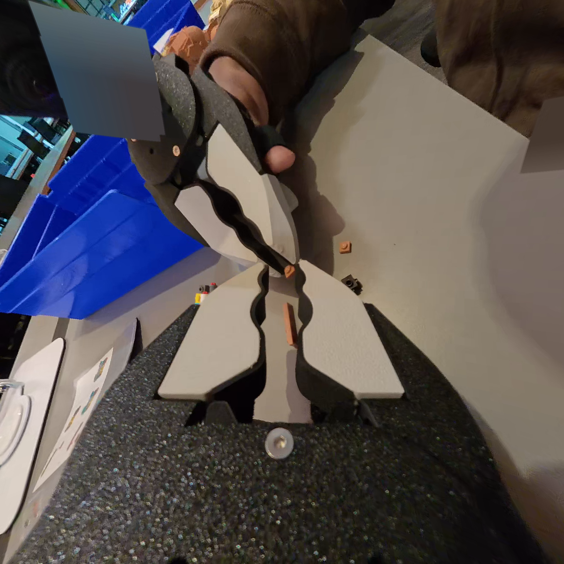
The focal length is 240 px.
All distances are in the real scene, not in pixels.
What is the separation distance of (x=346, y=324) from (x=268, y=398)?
0.11m

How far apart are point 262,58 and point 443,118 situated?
156 millimetres

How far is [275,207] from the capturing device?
140 millimetres

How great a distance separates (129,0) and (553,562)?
689.4 cm

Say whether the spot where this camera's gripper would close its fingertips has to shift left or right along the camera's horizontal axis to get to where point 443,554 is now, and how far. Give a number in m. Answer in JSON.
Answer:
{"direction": "right", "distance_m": 0.026}

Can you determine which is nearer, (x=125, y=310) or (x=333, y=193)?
(x=333, y=193)

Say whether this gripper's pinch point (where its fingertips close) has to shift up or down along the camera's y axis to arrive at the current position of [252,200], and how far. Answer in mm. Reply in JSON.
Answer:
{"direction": "up", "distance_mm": 40}

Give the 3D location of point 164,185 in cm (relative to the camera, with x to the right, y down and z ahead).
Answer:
(-8.4, -6.9, 16.9)

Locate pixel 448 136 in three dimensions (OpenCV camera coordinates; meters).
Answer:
(0.118, -0.104, 0.169)

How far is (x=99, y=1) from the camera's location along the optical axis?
3.99 m

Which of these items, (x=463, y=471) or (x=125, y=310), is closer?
(x=463, y=471)

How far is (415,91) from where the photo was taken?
198 millimetres

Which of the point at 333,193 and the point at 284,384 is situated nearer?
the point at 284,384

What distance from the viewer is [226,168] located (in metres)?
0.14

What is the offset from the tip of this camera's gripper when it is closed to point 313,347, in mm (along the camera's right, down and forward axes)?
(11, 30, -68)

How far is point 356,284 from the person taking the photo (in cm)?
15.5

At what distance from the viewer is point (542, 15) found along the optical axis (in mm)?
141

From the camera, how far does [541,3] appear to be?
0.14 meters

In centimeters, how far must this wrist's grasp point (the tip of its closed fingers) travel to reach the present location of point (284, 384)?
8.2

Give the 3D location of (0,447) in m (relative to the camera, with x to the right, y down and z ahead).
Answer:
(-0.384, 0.225, 0.322)

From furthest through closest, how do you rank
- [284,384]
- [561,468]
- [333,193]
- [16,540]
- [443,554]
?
1. [16,540]
2. [333,193]
3. [284,384]
4. [561,468]
5. [443,554]

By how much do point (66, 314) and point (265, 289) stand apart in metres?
0.38

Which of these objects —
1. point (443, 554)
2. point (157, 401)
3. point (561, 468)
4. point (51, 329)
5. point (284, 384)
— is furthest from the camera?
point (51, 329)

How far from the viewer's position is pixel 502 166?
0.469 feet

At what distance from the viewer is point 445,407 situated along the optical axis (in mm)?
60

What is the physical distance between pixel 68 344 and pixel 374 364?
1.517ft

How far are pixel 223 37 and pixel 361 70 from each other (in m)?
0.14
